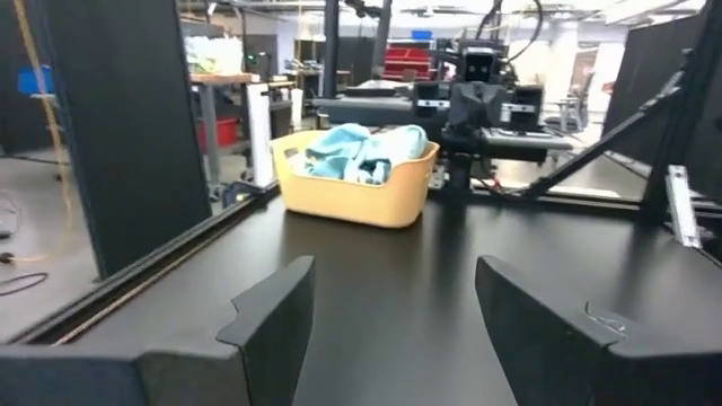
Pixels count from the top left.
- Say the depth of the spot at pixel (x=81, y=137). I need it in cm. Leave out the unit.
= 137.9
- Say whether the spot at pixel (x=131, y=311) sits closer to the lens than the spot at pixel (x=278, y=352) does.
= nope
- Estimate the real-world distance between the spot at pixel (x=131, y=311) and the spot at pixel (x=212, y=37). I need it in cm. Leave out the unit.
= 380.9
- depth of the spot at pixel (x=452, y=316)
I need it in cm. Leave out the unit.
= 39.8
